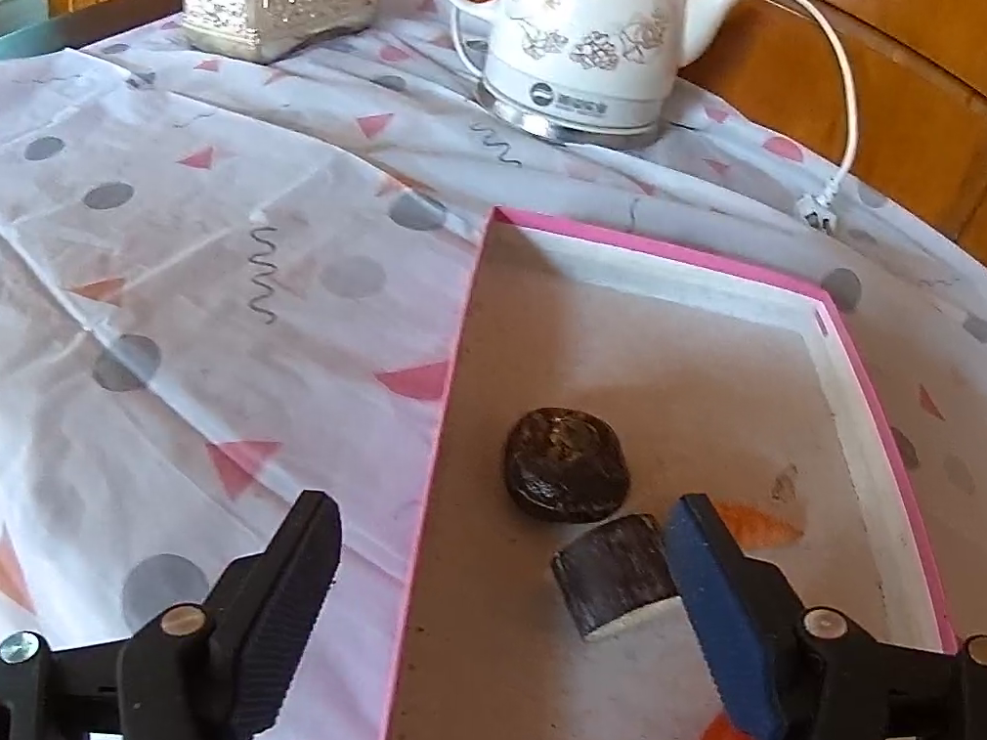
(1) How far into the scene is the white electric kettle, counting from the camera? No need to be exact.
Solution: The white electric kettle sits about 14 in away.
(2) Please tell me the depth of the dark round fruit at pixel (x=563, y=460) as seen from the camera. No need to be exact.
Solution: Around 7 in.
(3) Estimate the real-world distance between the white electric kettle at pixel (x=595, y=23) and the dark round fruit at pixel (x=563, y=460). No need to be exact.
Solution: Just about 12 in.
